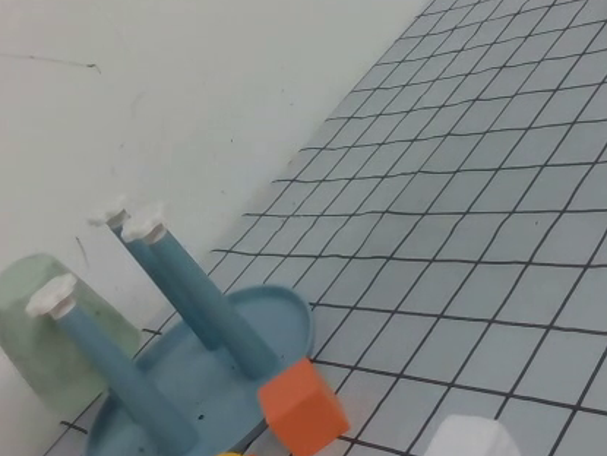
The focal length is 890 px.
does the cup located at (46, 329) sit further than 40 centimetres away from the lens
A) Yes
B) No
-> A
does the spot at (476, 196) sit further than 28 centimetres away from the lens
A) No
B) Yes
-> B
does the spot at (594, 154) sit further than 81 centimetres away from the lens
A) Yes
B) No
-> B
